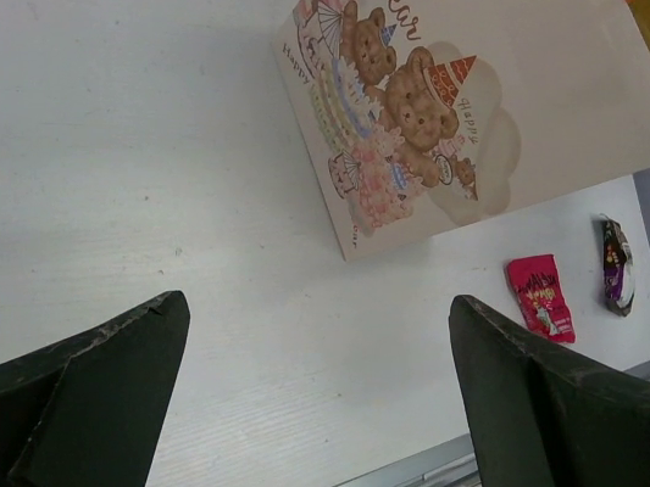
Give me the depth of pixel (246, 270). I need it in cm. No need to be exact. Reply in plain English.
From where the picture was taken, pixel (246, 270) is about 38 cm away.
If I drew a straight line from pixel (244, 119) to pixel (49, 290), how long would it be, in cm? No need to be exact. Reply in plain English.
The actual distance between pixel (244, 119) and pixel (49, 290) is close to 20 cm.
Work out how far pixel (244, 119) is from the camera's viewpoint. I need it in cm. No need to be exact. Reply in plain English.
The range from the camera to pixel (244, 119) is 40 cm.
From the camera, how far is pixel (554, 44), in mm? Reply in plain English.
The distance between the lens and pixel (554, 44) is 217 mm.
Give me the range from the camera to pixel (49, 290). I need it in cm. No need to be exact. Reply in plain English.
The depth of pixel (49, 290) is 31 cm.
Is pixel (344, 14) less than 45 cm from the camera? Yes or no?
Yes
